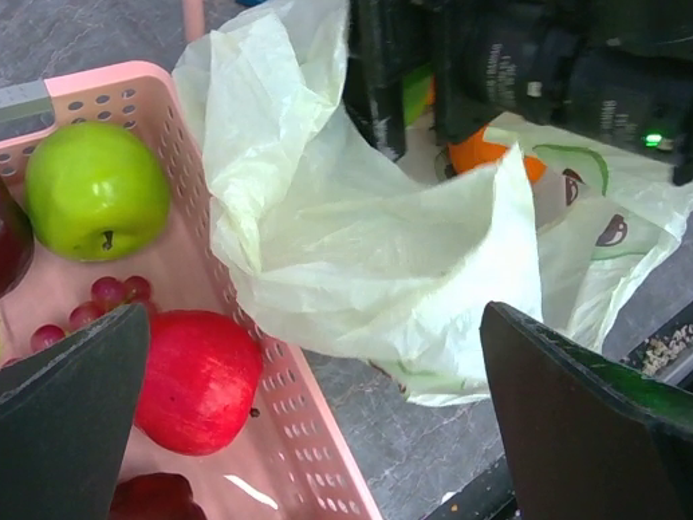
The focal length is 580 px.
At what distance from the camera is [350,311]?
230mm

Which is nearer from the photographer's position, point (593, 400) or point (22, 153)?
point (593, 400)

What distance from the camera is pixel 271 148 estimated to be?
24.9 cm

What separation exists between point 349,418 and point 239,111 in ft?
0.72

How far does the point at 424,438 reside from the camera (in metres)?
0.40

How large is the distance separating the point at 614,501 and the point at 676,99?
0.590 ft

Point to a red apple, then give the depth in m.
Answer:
[196,381], 0.283 m

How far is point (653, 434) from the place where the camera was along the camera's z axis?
0.246ft

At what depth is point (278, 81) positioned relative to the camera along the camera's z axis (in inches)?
9.79

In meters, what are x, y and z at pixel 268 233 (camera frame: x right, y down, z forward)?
(-0.034, -0.011, 0.252)

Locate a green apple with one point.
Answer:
(94, 189)

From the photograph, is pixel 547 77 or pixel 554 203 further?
pixel 554 203

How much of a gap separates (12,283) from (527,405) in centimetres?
27.9

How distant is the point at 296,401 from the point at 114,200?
5.63 inches

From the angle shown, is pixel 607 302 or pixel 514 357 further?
pixel 607 302

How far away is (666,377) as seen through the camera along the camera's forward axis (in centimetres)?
49.1

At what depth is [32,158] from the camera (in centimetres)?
29.8

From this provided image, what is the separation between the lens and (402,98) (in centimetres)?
27.7

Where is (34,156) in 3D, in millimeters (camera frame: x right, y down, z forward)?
(-166, -55, 299)
